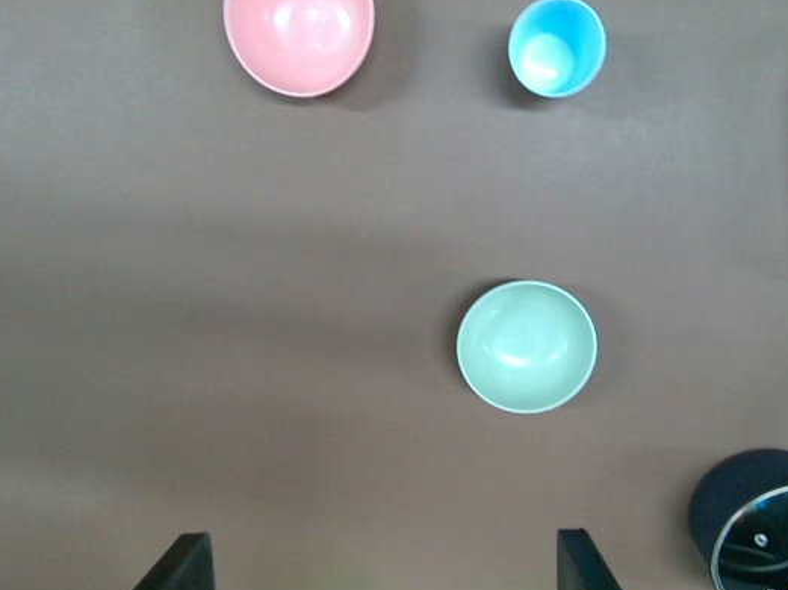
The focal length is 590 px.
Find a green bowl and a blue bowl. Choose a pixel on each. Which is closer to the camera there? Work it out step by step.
Green bowl: at (528, 336), depth ≈ 61.9 cm
Blue bowl: at (558, 38), depth ≈ 53.7 cm
Compare the depths: 53.7 < 61.9
Answer: blue bowl
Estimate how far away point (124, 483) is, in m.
0.72
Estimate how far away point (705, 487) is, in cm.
63.1
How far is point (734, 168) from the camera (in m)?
0.56
